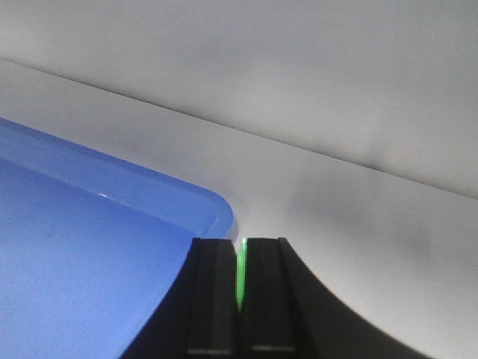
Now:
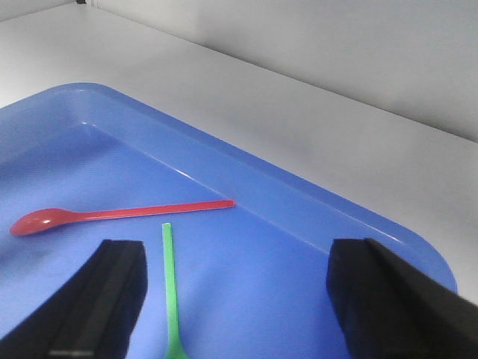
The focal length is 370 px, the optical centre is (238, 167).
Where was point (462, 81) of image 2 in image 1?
[270, 99]
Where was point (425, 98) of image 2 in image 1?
[250, 113]
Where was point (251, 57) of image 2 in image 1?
[121, 89]
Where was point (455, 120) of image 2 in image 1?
[272, 128]
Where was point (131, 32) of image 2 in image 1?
[11, 72]
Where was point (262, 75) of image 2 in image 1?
[129, 103]
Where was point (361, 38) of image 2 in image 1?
[200, 70]
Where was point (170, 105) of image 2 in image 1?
[42, 127]
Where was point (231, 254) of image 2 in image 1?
[80, 225]
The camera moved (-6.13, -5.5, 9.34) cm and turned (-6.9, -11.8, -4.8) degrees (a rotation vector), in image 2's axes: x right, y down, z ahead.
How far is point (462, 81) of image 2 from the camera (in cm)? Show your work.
In image 1: (270, 99)
Lens distortion: small
With the camera's turn undone = (270, 99) rotated by (6.9, 11.8, 4.8) degrees = (360, 54)
Parallax in x = 360 − 462 = -102 px
Pixels from centre = 360 − 238 = 122 px
Depth = (focal length × move right − pixels from centre × move ahead) ÷ parallax = (370 × (-6.13) − 122 × 9.34) ÷ (-102) = (-2268.1 − 1139.48) ÷ (-102) = -3407.58 ÷ (-102) = 33.4 cm
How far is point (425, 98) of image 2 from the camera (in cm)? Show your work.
In image 1: (250, 113)
Lens distortion: small
With the camera's turn undone = (250, 113) rotated by (6.9, 11.8, 4.8) degrees = (336, 69)
Parallax in x = 336 − 425 = -89 px
Pixels from centre = 336 − 238 = 98 px
Depth = (focal length × move right − pixels from centre × move ahead) ÷ parallax = (370 × (-6.13) − 98 × 9.34) ÷ (-89) = (-2268.1 − 915.32) ÷ (-89) = -3183.42 ÷ (-89) = 35.8 cm
